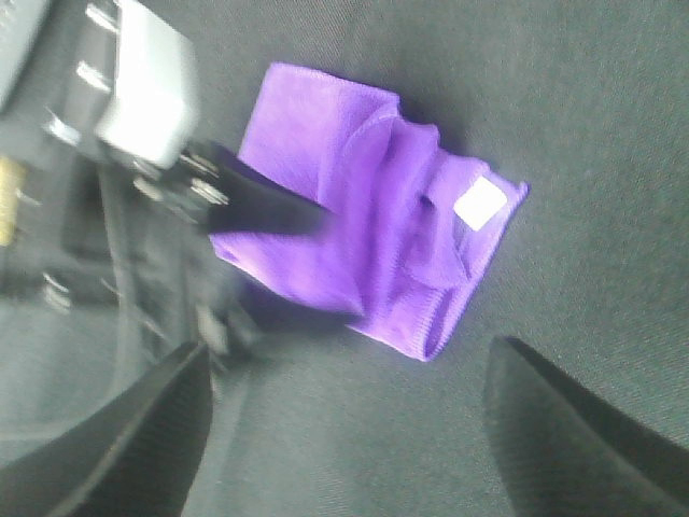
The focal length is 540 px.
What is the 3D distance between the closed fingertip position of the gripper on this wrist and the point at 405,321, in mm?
202

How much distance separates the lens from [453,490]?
0.320 meters

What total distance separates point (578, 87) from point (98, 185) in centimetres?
24.4

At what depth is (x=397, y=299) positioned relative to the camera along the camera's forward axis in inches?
12.60

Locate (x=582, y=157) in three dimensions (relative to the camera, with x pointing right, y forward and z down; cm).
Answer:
(12.7, 28.9, -4.4)

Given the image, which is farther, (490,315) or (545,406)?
(490,315)

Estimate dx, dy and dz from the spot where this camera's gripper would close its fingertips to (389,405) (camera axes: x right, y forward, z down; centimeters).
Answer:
(2.8, 21.6, 7.2)

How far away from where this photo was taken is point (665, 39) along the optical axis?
273 millimetres

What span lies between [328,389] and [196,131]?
8.18 inches

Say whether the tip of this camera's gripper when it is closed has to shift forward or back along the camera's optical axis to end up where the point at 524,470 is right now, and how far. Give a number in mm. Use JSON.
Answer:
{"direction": "back", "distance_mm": 20}

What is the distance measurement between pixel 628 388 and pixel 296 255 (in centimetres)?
19.9

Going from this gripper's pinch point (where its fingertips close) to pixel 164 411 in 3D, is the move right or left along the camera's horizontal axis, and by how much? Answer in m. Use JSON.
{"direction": "left", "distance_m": 0.031}

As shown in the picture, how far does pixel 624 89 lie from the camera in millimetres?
281

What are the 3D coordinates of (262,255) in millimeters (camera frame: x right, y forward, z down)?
(-54, 351, 10)

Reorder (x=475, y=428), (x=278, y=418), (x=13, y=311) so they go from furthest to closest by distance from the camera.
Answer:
(x=13, y=311) > (x=278, y=418) > (x=475, y=428)

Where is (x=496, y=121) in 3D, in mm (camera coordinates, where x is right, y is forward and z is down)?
(87, 308, -68)

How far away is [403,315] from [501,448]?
20.7cm

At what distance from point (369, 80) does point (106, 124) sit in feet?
0.613

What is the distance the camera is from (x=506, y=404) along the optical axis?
0.107 meters

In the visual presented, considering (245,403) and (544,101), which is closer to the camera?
(544,101)

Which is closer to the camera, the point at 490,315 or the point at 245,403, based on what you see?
the point at 490,315

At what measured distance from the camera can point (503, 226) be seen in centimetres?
30.0

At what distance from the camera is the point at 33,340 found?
47.8 cm

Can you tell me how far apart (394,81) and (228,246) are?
0.155 m

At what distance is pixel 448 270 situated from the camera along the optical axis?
307 millimetres

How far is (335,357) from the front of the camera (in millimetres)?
352

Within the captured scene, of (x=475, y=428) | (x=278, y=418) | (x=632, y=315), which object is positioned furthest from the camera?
(x=278, y=418)
